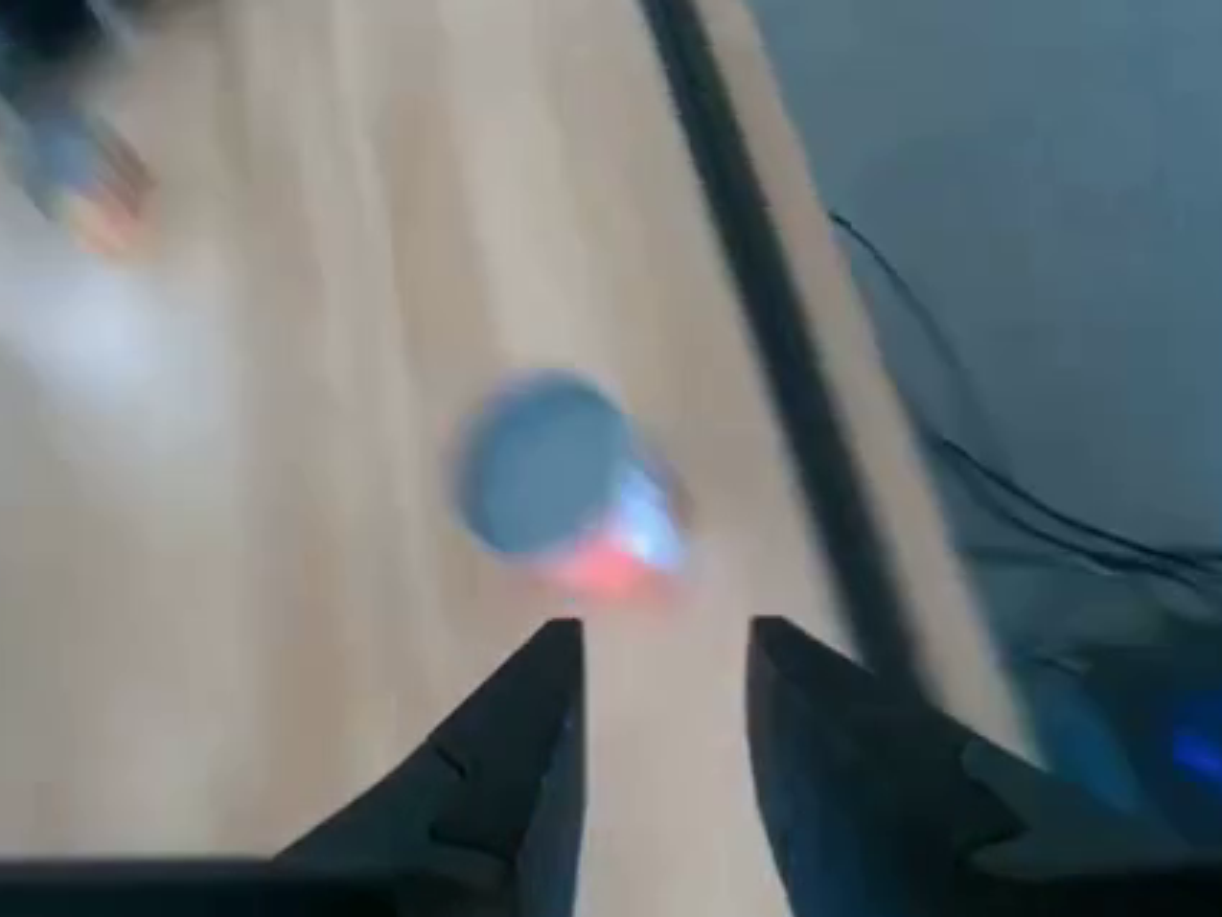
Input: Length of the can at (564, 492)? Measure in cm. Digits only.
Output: 8.7
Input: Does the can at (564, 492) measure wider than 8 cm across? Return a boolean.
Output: false
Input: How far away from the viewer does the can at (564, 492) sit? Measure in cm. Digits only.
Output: 29.8
